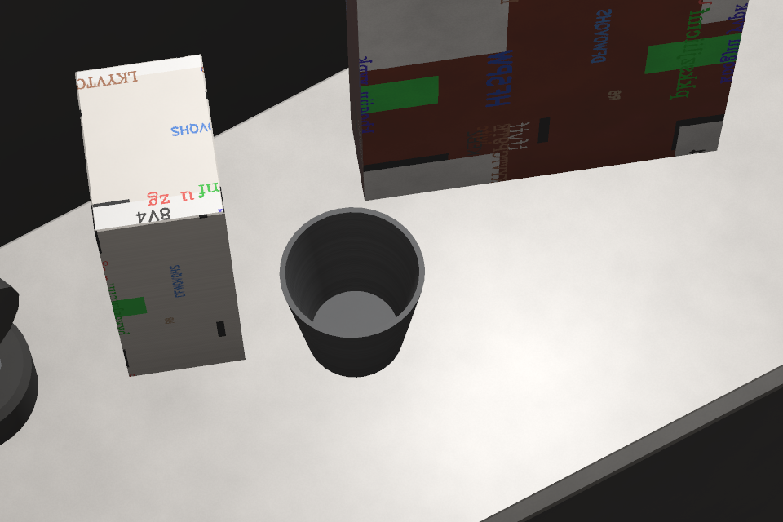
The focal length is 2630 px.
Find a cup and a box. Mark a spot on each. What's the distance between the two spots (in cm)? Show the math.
Cup: at (352, 288), depth ≈ 146.1 cm
Box: at (160, 214), depth ≈ 129.1 cm
Gap in the image plane ≈ 10.0 cm
Depth gap = 146.1 - 129.1 = 17.0 cm
Total distance = √(gap in the image plane² + depth gap²) = √(10.0² + 17.0²) = 19.7 cm
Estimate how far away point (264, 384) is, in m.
1.443
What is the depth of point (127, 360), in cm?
142.6
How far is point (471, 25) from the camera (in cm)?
133.9
